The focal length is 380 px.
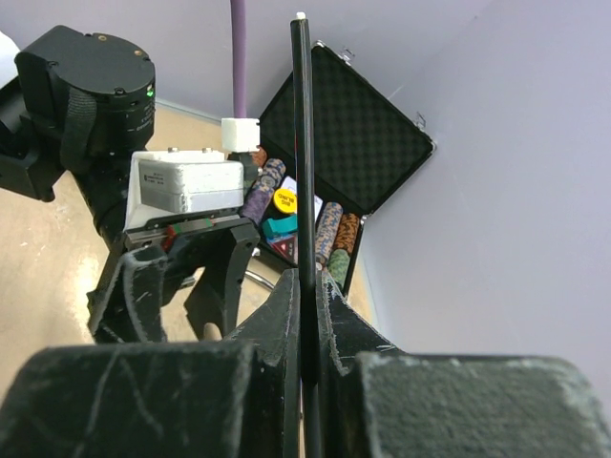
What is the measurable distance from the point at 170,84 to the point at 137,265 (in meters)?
0.598

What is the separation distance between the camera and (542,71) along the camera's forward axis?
56.4 centimetres

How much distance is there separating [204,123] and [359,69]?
32.0 centimetres

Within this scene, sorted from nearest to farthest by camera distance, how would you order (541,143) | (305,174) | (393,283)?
1. (305,174)
2. (541,143)
3. (393,283)

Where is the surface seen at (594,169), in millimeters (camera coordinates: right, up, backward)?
(376, 88, -496)

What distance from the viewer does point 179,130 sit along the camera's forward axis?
66.8cm

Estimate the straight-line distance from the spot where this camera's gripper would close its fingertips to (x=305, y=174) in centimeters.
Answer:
4.7

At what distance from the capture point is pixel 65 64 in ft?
0.651

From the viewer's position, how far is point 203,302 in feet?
0.902

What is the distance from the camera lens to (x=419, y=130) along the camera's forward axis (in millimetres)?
695

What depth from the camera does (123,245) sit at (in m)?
0.213

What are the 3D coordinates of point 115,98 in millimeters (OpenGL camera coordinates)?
(-109, 75, -205)

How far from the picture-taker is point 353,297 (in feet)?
2.408

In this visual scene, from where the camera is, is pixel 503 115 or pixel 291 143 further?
pixel 291 143

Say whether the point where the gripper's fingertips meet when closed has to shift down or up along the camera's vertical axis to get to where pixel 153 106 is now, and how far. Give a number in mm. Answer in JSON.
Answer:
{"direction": "up", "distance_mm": 99}

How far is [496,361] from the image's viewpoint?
0.108 feet

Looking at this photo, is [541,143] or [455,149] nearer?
[541,143]

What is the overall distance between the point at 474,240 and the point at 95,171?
558mm

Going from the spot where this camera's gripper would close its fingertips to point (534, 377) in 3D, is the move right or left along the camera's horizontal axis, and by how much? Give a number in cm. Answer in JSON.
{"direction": "right", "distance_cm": 2.0}

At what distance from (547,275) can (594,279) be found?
55 mm

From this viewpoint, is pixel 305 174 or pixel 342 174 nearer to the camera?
pixel 305 174

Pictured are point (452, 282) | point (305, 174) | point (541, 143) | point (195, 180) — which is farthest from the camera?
point (452, 282)

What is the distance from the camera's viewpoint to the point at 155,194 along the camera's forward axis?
7.65 inches

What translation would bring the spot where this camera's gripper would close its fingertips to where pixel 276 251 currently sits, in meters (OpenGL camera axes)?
(-0.059, -0.010, -0.475)

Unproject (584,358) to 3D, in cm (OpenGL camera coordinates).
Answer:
(34.8, -15.8, -47.5)

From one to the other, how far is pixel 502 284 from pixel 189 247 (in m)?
0.504

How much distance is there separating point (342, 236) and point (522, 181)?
319 millimetres
